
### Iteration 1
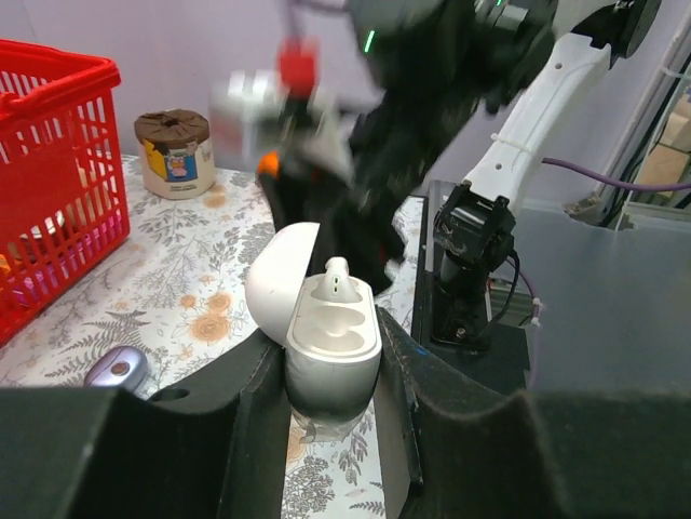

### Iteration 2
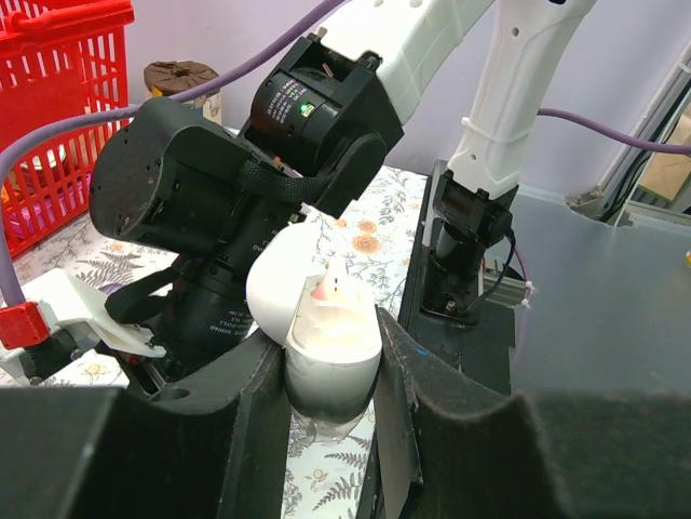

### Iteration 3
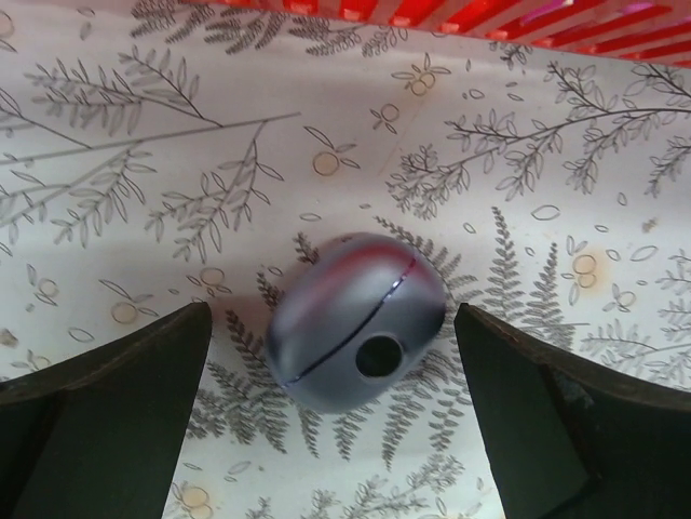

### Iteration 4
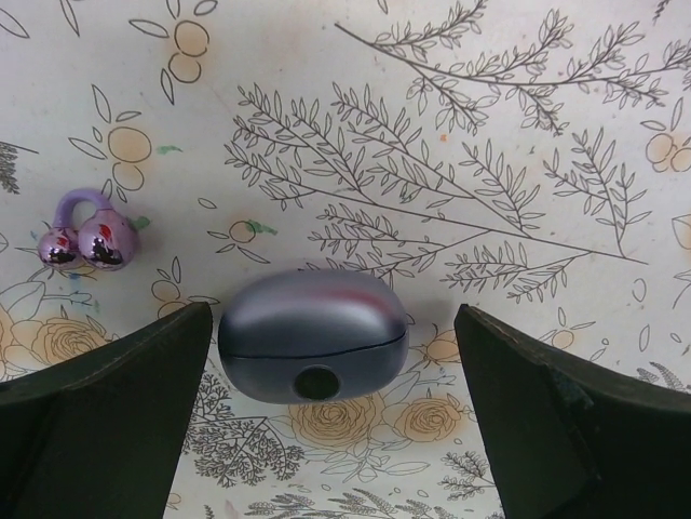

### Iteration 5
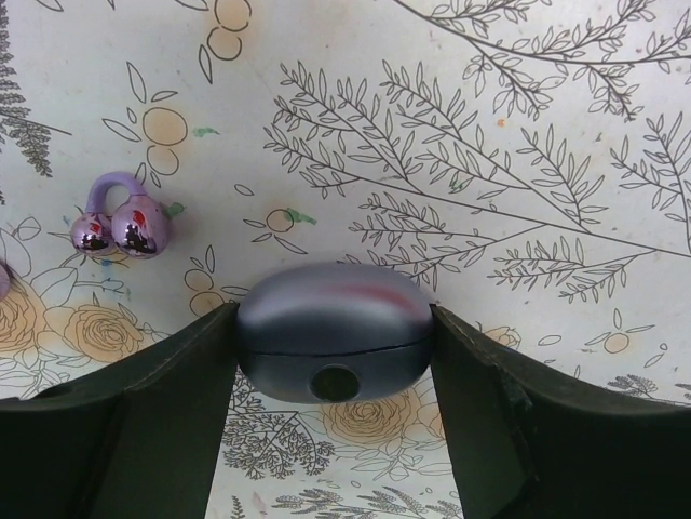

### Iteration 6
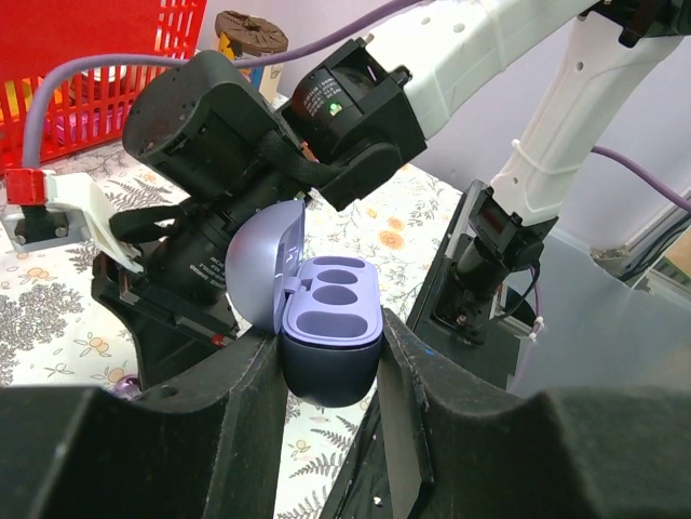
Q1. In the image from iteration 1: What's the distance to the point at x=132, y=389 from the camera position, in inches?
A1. 16.7

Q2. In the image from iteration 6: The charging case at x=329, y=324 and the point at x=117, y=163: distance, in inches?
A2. 19.8

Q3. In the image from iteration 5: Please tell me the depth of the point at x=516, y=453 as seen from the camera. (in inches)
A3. 2.8

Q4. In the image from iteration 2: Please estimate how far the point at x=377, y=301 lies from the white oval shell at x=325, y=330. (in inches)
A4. 16.3

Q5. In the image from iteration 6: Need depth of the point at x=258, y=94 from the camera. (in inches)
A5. 9.5

